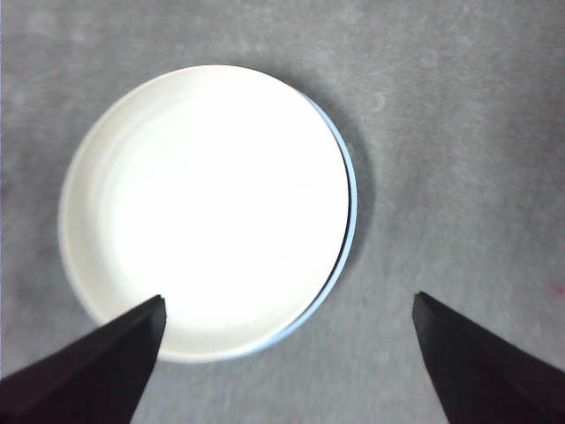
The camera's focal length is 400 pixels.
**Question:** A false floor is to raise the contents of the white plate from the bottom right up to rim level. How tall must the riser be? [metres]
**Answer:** 0.022 metres.

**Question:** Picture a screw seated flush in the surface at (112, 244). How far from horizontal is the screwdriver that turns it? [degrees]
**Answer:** 81 deg.

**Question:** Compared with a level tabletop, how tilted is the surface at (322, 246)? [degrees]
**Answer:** 33 deg.

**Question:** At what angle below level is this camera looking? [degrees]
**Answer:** 72 deg.

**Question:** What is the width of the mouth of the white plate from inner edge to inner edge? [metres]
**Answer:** 0.208 metres.

